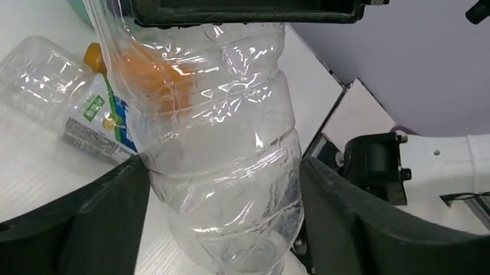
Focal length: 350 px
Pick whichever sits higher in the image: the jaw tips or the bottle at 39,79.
The bottle at 39,79.
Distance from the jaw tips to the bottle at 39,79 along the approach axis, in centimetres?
13.9 centimetres.
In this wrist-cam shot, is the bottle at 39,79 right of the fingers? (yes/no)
No.
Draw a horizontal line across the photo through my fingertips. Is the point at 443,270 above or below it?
Below.
